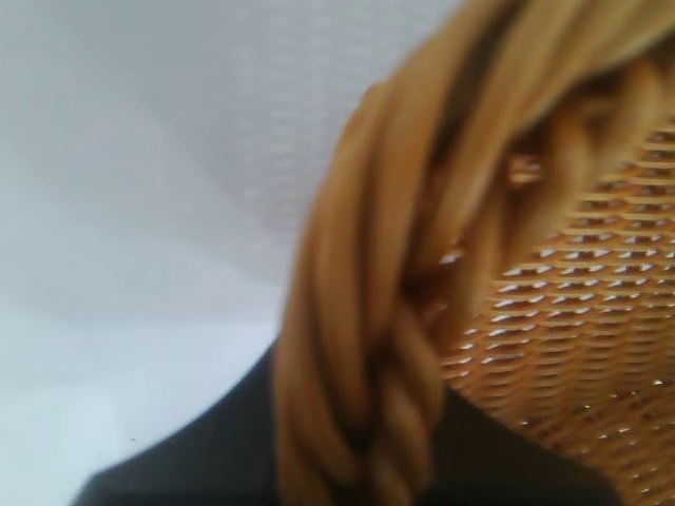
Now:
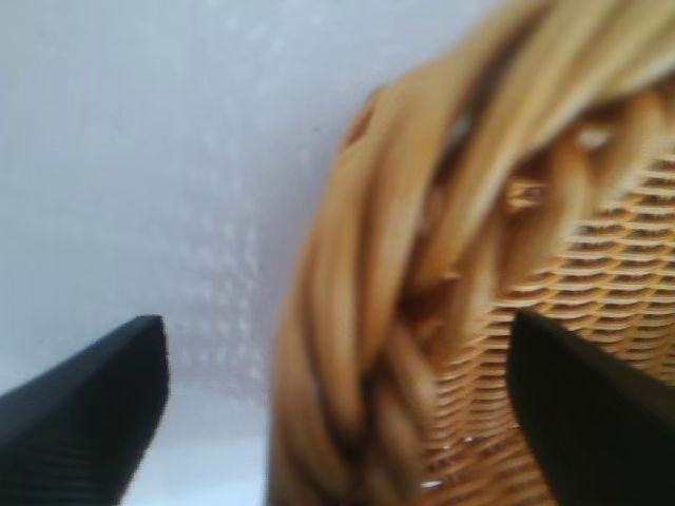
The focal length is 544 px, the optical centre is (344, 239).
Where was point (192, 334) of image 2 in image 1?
[255, 250]
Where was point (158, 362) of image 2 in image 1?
on the gripper
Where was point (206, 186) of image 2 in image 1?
[311, 146]
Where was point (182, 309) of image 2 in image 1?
[258, 228]
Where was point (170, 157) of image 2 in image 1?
[299, 118]
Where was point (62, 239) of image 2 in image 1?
[211, 147]
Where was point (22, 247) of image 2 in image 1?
[186, 142]
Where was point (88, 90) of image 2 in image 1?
[274, 58]
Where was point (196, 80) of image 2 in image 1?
[335, 76]
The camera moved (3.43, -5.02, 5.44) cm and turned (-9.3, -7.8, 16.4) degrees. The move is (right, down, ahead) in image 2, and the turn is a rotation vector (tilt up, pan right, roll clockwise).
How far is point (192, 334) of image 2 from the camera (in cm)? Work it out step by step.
Match in image 1: (255, 250)
Lens distortion: small
With the camera's turn undone = (255, 250) rotated by (9.3, 7.8, -16.4) degrees = (323, 177)
Parallax in y = 177 − 334 = -157 px
Pixels from centre = 177 − 239 = -62 px
Depth = (focal length × move down − pixels from centre × move ahead) ÷ parallax = (544 × (-5.02) − (-62) × 5.44) ÷ (-157) = (-2730.88 − (-337.28)) ÷ (-157) = -2393.6 ÷ (-157) = 15.2 cm
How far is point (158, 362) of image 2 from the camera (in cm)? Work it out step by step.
Match in image 1: it moves with the camera, so can't triangulate
Depth by eye ≈ 11.8 cm
